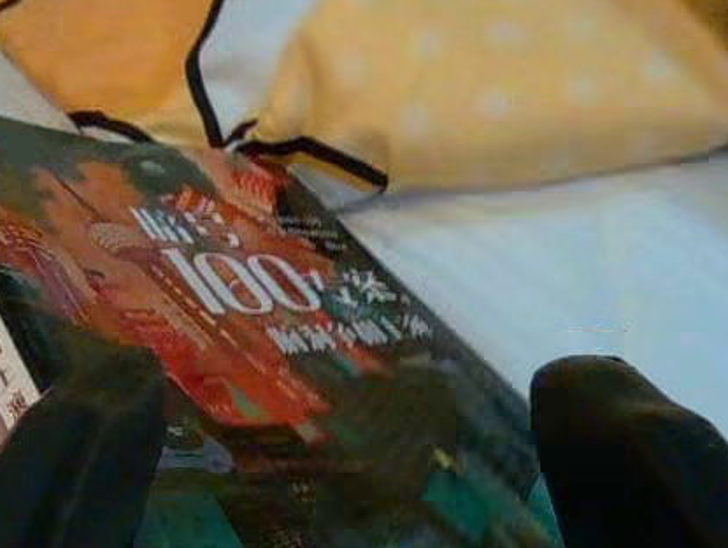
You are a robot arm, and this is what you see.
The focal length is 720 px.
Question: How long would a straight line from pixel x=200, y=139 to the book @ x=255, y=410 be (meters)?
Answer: About 0.139 meters

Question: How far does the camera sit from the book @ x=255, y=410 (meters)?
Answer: About 0.146 meters

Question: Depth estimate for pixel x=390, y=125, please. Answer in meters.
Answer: About 0.241 meters

